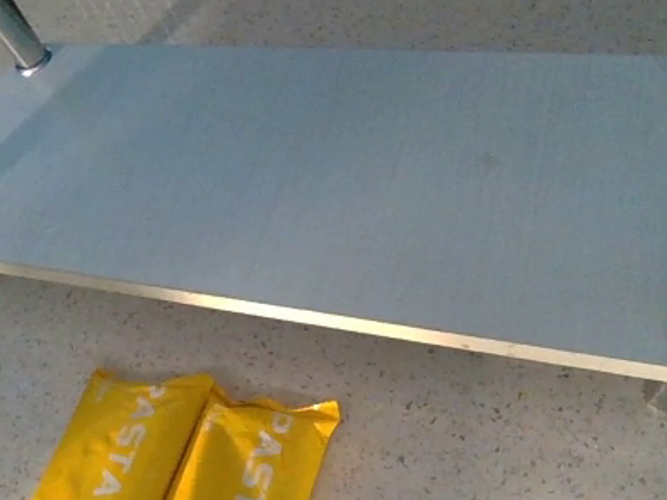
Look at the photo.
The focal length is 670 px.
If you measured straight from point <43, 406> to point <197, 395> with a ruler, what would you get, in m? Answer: 0.118 meters
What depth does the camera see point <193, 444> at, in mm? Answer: 360 millimeters
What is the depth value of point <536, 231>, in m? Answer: 0.357 meters
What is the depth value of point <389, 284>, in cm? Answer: 35.2 centimeters
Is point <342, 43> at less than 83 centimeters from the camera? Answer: Yep
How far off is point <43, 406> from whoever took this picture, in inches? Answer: 16.2 inches
